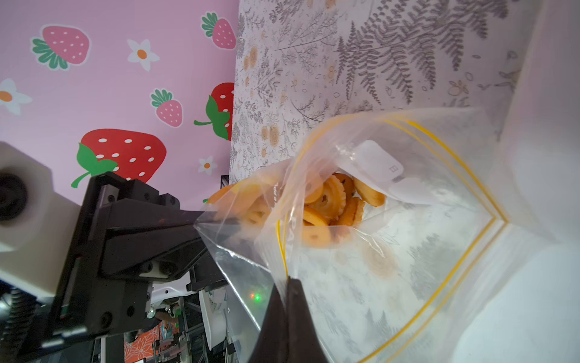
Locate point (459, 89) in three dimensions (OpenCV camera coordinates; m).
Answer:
(0.131, -0.063, 0.154)

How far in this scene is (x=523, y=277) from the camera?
0.132m

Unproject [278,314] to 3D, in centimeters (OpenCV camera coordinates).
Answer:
(-0.3, 4.5, 7.3)

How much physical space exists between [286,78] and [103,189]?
28.8 centimetres

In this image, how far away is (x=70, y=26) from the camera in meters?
0.411

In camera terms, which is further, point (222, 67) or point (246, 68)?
point (222, 67)

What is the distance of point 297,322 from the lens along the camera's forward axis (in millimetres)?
68

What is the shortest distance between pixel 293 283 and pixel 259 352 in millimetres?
33

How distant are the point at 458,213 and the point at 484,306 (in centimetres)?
6.5

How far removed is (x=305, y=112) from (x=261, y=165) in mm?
179

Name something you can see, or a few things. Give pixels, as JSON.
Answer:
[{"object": "cookies", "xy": [329, 201]}]

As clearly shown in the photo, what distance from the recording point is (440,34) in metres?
0.161

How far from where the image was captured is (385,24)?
19.6 centimetres

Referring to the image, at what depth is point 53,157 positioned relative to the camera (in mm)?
475

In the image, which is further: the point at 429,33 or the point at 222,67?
the point at 222,67

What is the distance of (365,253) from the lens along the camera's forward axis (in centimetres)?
23.6

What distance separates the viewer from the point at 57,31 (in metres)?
0.405

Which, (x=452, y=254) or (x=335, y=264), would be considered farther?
(x=335, y=264)
